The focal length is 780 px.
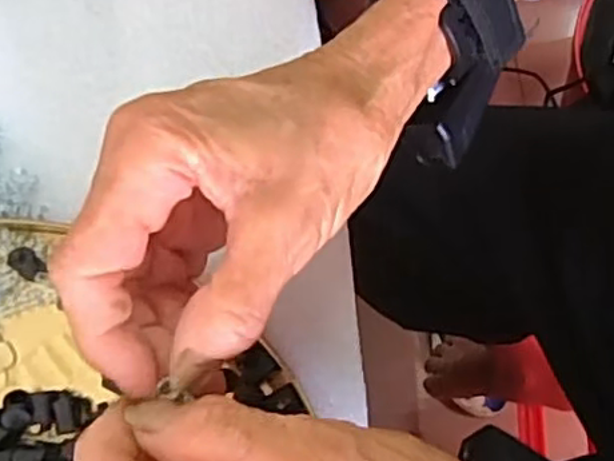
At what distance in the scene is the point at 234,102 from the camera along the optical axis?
0.24m

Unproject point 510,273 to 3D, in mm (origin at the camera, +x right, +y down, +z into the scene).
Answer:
(128, 27, 479)

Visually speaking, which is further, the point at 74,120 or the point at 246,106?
the point at 74,120

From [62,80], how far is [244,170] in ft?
0.50

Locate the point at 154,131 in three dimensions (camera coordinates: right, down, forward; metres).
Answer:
(-0.043, -0.029, 0.233)

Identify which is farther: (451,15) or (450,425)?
(450,425)

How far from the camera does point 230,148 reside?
0.24 meters

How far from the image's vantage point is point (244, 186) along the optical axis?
0.24 metres

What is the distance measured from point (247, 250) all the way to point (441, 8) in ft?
0.34

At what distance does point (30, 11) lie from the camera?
1.167 feet

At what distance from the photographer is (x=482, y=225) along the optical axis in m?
0.49

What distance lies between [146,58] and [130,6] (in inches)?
0.95

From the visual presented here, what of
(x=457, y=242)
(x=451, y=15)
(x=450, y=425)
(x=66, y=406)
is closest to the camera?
(x=451, y=15)

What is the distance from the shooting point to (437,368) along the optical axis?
90.2cm

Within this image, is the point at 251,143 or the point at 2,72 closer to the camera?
the point at 251,143

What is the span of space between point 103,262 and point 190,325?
3.0 centimetres

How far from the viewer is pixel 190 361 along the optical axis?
0.774ft

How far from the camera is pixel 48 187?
0.34 m

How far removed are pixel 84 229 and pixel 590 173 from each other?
343 millimetres

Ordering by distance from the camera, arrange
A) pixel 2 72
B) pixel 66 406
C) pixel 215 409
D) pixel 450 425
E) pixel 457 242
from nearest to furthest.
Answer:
pixel 215 409, pixel 66 406, pixel 2 72, pixel 457 242, pixel 450 425

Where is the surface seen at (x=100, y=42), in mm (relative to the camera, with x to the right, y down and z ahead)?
(-87, -82, 350)

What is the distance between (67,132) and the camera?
34.8 centimetres

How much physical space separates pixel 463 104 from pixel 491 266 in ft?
0.67
